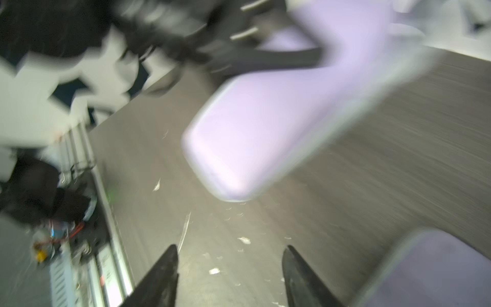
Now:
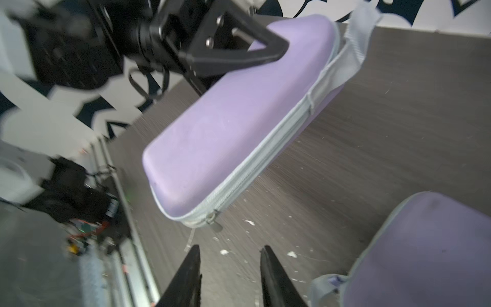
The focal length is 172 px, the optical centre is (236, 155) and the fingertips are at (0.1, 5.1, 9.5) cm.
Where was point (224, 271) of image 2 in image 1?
[214, 293]
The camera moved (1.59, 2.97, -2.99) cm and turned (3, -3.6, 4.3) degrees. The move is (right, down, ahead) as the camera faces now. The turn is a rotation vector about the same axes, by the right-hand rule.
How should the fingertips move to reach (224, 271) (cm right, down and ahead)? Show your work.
In image 1: (214, 293)
Lens distortion: small
Without the rotation = (214, 293) rotated by (-3, 3.6, -4.3) degrees = (235, 309)
Parallax in y = 309 - 271 = 38 px
Pixels from centre = 309 - 155 = 154 px
Depth = (focal length * move down - pixels from centre * move ahead) / parallax = (172 * 2.97 - 154 * (-2.99)) / 38 = (510.84 - (-460.46)) / 38 = 971.3 / 38 = 25.6 cm
Right of the camera: about -1.8 cm
Down from the camera: about 16.1 cm
From the fingertips = (right, down, depth) - fingertips = (-1.8, 16.1, 25.6) - (0.1, 5.1, 9.5) = (-1.9, 11.0, 16.1) cm
Between the fingers? no
